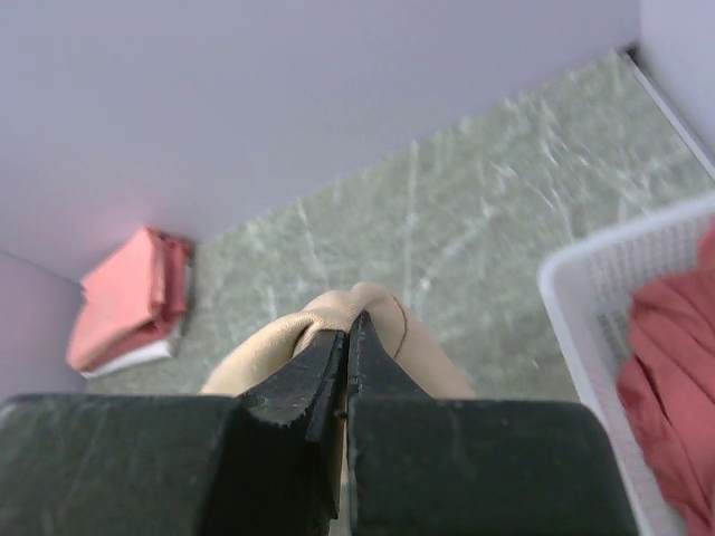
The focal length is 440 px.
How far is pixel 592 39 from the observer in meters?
0.633

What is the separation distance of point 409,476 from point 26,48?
2.399 feet

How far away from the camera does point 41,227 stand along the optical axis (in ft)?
2.717

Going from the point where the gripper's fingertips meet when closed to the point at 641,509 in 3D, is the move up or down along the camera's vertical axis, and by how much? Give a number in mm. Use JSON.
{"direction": "down", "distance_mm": 176}

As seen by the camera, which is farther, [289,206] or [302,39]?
[289,206]

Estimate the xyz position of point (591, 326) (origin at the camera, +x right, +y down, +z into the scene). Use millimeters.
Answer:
(250, 67, 485)

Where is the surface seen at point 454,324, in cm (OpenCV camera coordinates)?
(11.6, 7.7, 58.2)

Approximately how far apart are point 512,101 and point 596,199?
0.228 m

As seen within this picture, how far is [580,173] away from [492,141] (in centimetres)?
14.6

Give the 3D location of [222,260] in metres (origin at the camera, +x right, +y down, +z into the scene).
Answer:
(-0.280, -0.011, 0.853)

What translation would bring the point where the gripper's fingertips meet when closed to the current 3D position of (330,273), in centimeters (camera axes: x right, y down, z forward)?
(-5.4, -0.7, 56.7)

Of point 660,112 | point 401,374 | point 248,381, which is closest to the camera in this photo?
point 401,374

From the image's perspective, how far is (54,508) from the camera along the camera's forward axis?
0.029 metres

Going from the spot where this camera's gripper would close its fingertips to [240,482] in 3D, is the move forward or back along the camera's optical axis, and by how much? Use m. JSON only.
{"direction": "back", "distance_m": 0.112}

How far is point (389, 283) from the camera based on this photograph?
656 mm

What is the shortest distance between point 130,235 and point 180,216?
0.125m

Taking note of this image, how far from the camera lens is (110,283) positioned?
34.21 inches

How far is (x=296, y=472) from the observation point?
0.179 feet

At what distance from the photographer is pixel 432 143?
28.79 inches

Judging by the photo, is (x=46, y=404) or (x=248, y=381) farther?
(x=248, y=381)

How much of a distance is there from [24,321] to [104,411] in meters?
1.084

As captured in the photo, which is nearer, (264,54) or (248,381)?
(248,381)

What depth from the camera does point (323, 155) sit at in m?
0.760

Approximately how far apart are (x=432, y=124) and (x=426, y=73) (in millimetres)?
99

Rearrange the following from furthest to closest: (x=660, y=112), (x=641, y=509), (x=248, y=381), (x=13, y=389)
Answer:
(x=13, y=389) > (x=660, y=112) > (x=641, y=509) > (x=248, y=381)

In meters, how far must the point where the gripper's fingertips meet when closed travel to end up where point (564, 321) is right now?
0.335

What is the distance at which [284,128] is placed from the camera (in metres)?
0.700
